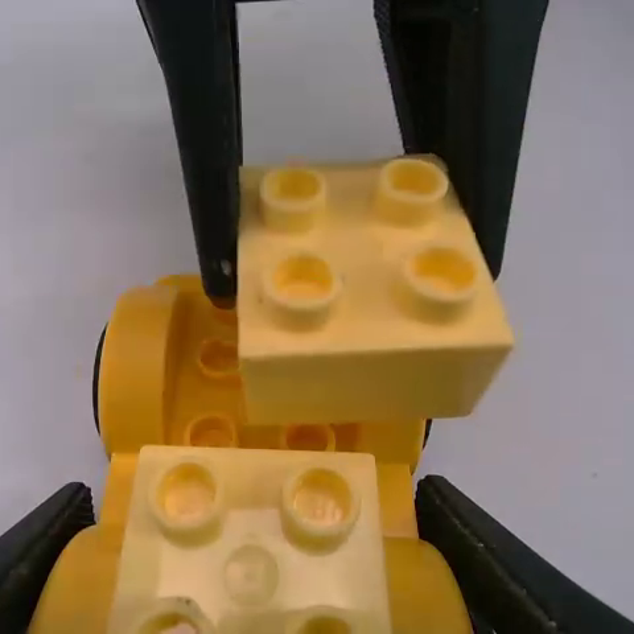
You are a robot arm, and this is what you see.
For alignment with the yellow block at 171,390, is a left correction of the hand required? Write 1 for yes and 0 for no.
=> 1
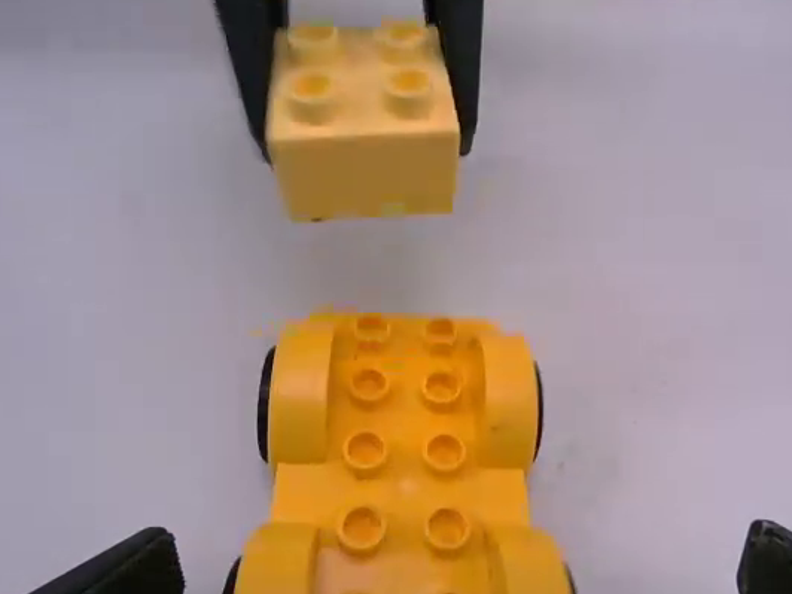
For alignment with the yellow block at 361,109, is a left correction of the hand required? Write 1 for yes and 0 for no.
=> 1
